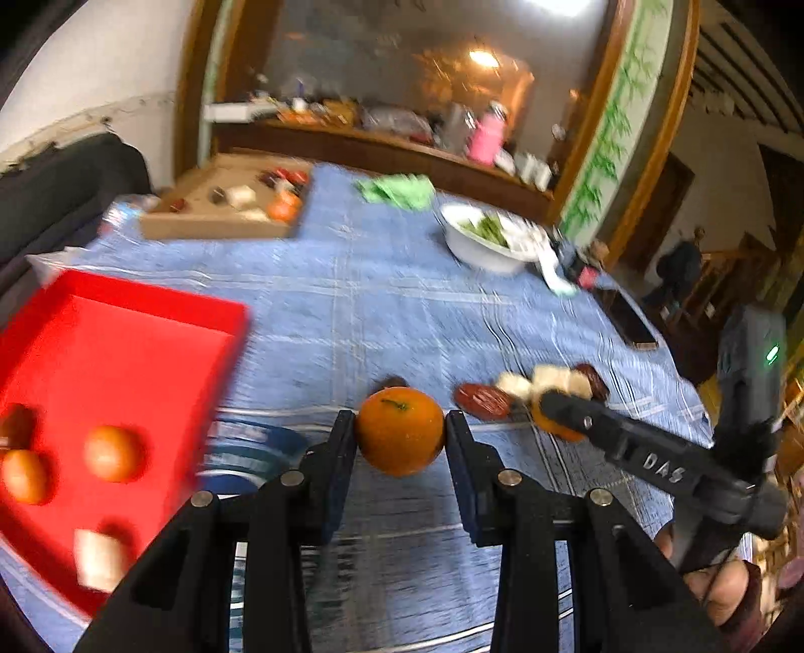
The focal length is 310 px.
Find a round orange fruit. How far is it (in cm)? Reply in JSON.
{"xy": [400, 425], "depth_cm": 10.6}
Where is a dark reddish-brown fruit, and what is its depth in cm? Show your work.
Location: (484, 402)
Edges: (478, 418), (485, 385)
Apparent size = √((485 − 478)² + (418 − 385)²) = 34 px
Physical size ≈ 2.5 cm
Distance = focal length × physical size / apparent size = 310 × 2.5 / 34 = 22.8 cm
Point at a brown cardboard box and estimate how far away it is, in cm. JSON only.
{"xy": [207, 221], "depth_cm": 28.1}
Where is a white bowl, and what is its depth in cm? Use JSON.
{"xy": [473, 250], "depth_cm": 38.1}
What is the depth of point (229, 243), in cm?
30.0
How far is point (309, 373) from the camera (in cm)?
21.9
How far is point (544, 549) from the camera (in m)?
0.05
